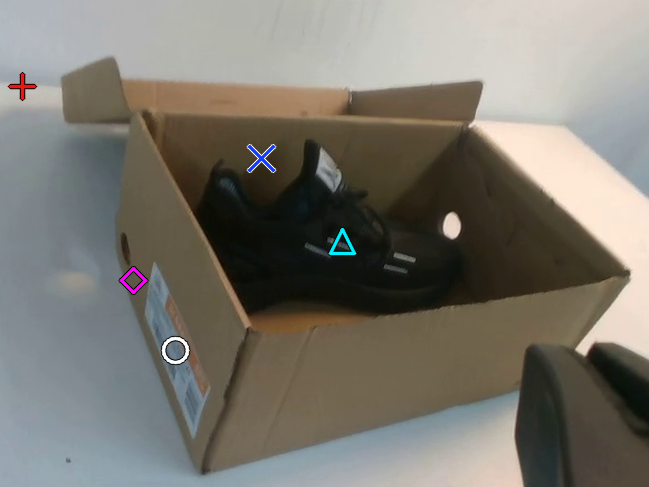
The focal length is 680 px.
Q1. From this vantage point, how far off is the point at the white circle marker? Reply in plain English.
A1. The z-distance from the camera to the point at the white circle marker is 428 mm.

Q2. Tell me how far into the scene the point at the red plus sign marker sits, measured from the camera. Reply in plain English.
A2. The camera sees the point at the red plus sign marker at a depth of 697 mm.

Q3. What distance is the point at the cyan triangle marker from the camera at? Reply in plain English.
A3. Measured from the camera, the point at the cyan triangle marker is 529 mm away.

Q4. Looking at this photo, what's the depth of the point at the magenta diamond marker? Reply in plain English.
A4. From where the picture was taken, the point at the magenta diamond marker is about 496 mm away.

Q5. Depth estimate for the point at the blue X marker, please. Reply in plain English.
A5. The point at the blue X marker is at a depth of 546 mm.

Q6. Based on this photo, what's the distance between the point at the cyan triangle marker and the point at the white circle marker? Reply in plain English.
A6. The point at the cyan triangle marker and the point at the white circle marker sit about 164 mm from each other.

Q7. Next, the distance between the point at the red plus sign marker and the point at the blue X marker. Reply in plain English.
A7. The actual distance between the point at the red plus sign marker and the point at the blue X marker is close to 312 mm.

